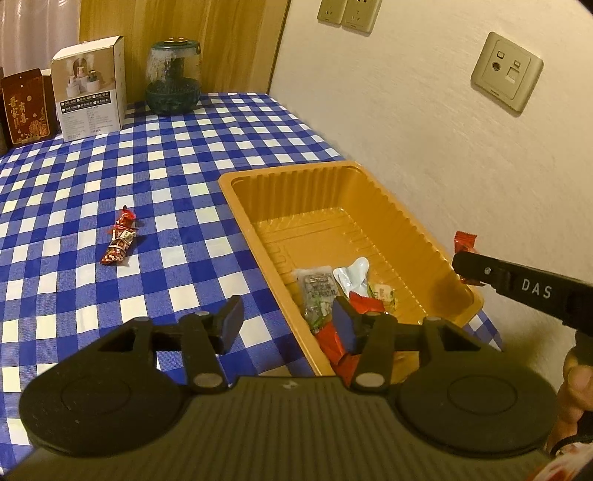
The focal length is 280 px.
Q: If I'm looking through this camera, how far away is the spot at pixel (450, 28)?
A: 26.4 cm
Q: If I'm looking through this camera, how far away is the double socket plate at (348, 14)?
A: 40.5 cm
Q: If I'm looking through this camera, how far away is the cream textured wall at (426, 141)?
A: 37.1 cm
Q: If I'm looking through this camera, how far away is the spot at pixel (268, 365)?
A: 23.6 cm
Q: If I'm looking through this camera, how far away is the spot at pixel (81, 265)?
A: 25.7 cm
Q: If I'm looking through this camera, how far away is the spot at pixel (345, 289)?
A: 29.8 cm
